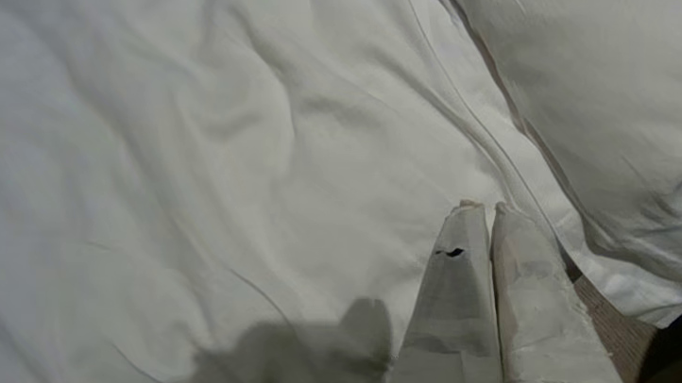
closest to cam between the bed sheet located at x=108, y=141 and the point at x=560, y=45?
Pretty sure it's the point at x=560, y=45.
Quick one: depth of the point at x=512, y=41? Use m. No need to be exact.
Roughly 0.28 m.
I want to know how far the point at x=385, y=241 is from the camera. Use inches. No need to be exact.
I'd estimate 12 in.
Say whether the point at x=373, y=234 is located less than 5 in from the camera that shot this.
No.
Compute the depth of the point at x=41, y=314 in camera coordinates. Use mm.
Close to 302 mm.
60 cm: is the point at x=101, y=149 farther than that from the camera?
No.
